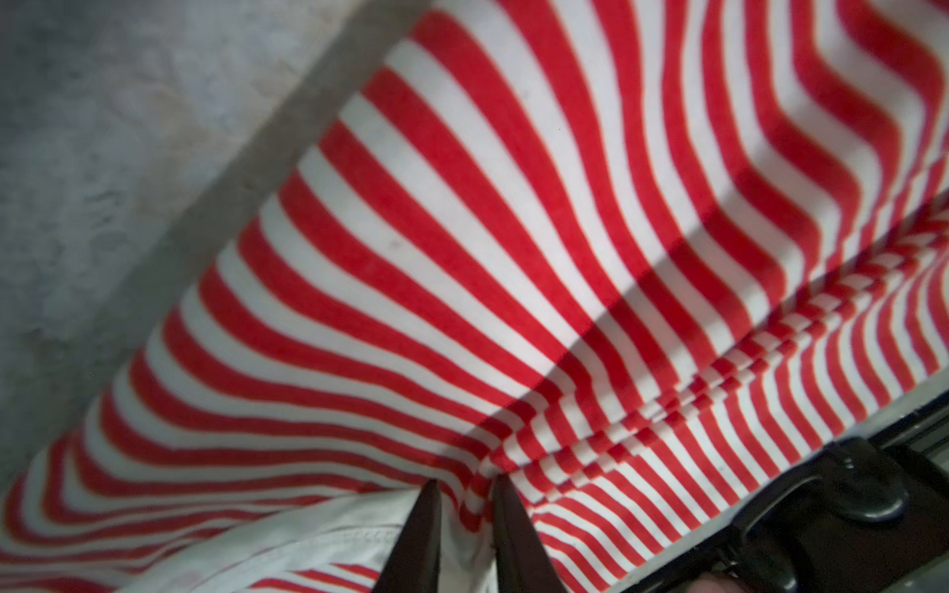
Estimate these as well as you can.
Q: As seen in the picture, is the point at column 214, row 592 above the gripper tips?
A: Nope
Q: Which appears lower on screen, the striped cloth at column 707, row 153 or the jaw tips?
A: The jaw tips
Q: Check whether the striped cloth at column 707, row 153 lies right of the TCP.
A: Yep
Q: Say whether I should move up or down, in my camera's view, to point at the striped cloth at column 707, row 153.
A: Up
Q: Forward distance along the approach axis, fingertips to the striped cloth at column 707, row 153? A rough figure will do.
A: 1 centimetre
